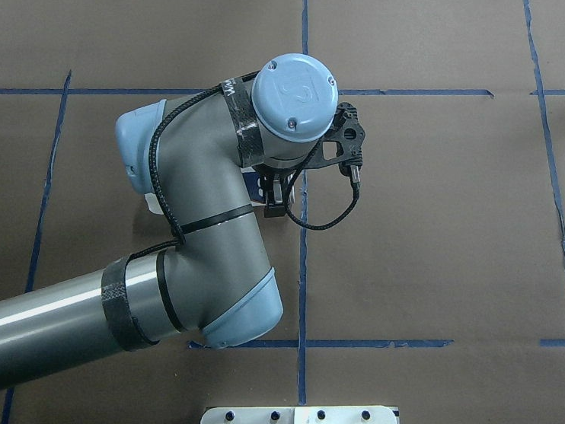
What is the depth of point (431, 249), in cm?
80.4
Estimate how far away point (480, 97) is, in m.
0.894
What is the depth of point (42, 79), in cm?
89.9
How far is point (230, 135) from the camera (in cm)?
46.0
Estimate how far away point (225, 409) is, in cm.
71.6
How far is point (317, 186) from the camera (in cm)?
83.8
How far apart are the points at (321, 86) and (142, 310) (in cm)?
24.1
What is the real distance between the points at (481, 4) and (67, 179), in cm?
77.0
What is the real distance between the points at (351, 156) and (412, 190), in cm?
24.7
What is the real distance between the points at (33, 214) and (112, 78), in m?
0.251
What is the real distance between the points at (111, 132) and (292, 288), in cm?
38.7
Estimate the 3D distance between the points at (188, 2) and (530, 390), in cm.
83.1
